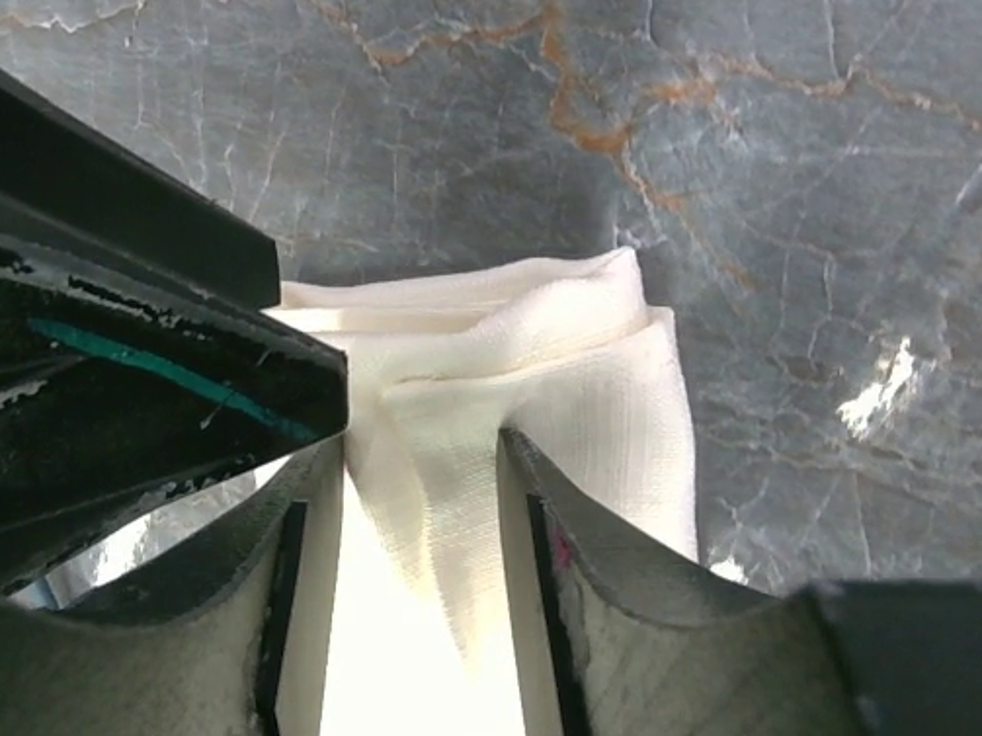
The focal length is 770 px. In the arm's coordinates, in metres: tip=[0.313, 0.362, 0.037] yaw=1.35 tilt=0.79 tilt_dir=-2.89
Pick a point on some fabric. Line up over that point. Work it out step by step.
Fabric: at (547, 348)
Spot straight below the gripper: (420, 451)
Offset right in the picture: about 0.024 m
Offset up in the picture: about 0.022 m
Picture right, in the arm's axes = (cos(yaw), sin(yaw)) = (cos(1.35), sin(1.35)) = (0.219, 0.976)
Picture up, in the arm's axes = (-sin(yaw), cos(yaw)) = (-0.976, 0.219)
Move = offset right * picture right + offset up * picture up = 0.024 * (0.219, 0.976) + 0.022 * (-0.976, 0.219) = (-0.016, 0.028) m
Target = tip + move = (0.313, 0.362) + (-0.016, 0.028) = (0.297, 0.390) m
Length of the move = sqrt((-0.016)^2 + 0.028^2) = 0.032 m
Lined up before the move (within 0.02 m)? 0.032 >= 0.02, so no
